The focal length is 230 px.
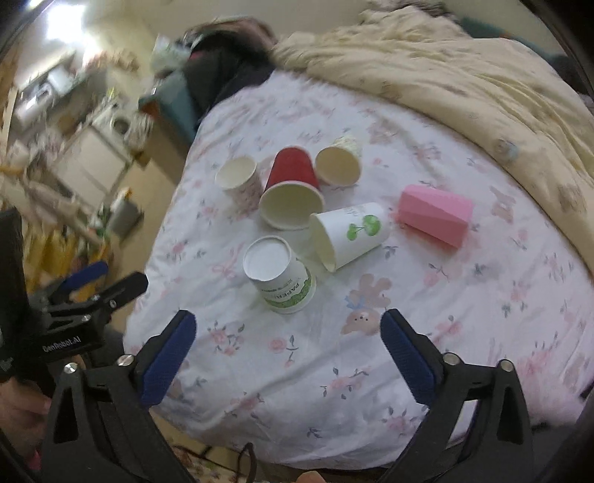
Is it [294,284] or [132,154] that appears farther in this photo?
[132,154]

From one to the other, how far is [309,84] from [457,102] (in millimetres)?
453

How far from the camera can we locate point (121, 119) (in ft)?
6.142

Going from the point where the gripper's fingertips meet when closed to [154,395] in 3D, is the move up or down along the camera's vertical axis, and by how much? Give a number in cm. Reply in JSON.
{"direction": "down", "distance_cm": 2.0}

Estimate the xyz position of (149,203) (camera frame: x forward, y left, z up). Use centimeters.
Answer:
(144.2, 102.1, 32.5)

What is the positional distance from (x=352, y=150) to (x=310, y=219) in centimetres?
12.4

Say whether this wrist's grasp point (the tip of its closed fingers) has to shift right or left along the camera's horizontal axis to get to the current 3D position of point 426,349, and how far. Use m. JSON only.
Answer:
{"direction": "right", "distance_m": 0.054}

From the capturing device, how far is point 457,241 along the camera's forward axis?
0.214m

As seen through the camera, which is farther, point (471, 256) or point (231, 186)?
point (231, 186)

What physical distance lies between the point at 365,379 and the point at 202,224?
352 mm

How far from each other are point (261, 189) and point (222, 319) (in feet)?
0.693

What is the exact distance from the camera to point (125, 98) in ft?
5.807

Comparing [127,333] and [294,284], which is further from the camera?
[127,333]

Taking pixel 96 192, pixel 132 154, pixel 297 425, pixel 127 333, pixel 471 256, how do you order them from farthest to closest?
pixel 96 192, pixel 132 154, pixel 127 333, pixel 471 256, pixel 297 425

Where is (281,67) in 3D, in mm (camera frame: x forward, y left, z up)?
(747, 26, 763)

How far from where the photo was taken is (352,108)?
44.9 centimetres

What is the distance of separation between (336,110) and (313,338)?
1.594ft

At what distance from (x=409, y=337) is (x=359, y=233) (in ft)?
0.549

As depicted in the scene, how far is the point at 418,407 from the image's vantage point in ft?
0.518

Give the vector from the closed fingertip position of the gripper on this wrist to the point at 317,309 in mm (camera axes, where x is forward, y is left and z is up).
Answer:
(134, -34, -37)

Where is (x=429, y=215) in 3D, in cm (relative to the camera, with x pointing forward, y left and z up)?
(23.2, -16.7, 3.8)

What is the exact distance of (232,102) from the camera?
0.616 m

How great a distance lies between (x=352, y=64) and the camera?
1.454 feet

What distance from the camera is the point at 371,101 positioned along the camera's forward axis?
44.2 cm

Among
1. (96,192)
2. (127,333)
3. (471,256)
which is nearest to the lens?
(471,256)

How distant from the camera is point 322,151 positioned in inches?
12.16

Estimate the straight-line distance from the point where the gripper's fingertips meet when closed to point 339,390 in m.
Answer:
0.136
